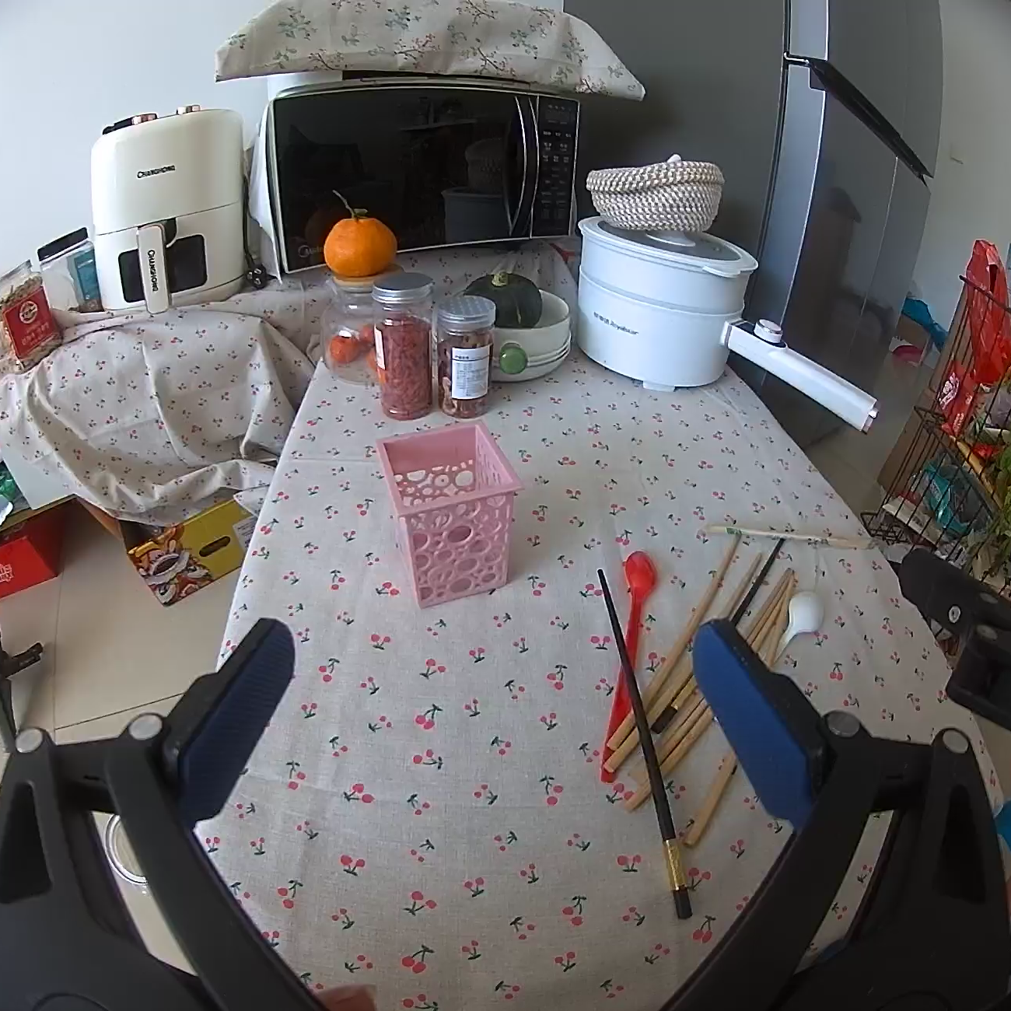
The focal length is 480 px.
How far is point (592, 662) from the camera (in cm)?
30.2
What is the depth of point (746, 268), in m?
0.453
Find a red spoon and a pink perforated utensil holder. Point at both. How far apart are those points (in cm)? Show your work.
Red spoon: at (634, 623), depth ≈ 32.5 cm
Pink perforated utensil holder: at (451, 510), depth ≈ 28.0 cm
Difference across the image ≈ 15.2 cm
Depth difference = 32.5 - 28.0 = 4.5 cm
Distance = √(difference across the image² + depth difference²) = √(15.2² + 4.5²) = 15.9 cm
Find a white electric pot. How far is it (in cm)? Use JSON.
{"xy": [661, 304], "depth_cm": 48.8}
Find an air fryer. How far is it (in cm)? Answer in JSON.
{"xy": [163, 211], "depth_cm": 42.9}
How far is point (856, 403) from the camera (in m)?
0.400
